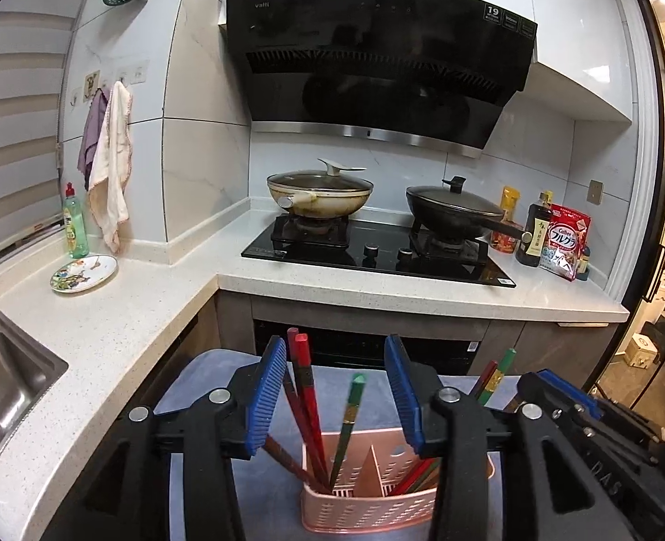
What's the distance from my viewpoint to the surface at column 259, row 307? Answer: I'd say 663 millimeters.
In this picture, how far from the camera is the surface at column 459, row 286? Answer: The depth is 670 millimeters.
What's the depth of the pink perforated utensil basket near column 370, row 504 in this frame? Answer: Somewhere near 163 millimeters.
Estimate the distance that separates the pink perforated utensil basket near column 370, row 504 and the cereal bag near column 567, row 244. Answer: About 1070 millimeters apart.
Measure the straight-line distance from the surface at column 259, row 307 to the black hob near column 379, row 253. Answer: Roughly 367 millimeters in a straight line.
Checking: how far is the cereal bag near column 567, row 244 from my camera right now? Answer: Depth: 780 millimeters.
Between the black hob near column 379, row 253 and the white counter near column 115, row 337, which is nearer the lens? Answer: The closer one is the white counter.
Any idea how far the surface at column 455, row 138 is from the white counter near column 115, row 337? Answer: Best guess: 1149 millimeters.
